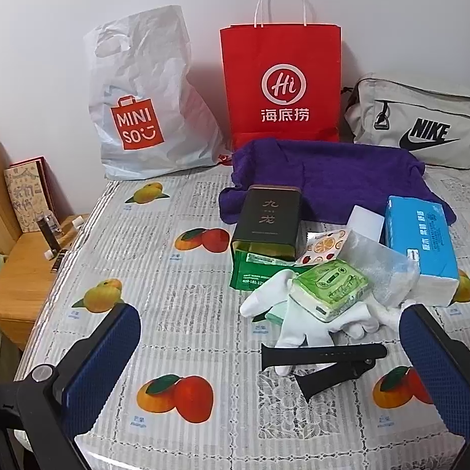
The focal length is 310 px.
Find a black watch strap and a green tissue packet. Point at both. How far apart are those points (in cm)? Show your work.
Black watch strap: pixel (327, 359), depth ≈ 28.8 cm
Green tissue packet: pixel (332, 289), depth ≈ 30.4 cm
Difference in the image plane ≈ 7.2 cm
Depth difference = 30.4 − 28.8 = 1.6 cm
Straight-line distance = √(difference in the image plane² + depth difference²) = √(7.2² + 1.6²) = 7.4 cm
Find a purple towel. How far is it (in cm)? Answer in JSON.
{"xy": [327, 175], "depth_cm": 58.2}
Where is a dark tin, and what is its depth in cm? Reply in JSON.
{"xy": [271, 223], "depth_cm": 38.7}
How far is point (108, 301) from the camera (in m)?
0.364
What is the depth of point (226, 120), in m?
0.701
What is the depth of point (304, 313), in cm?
30.2
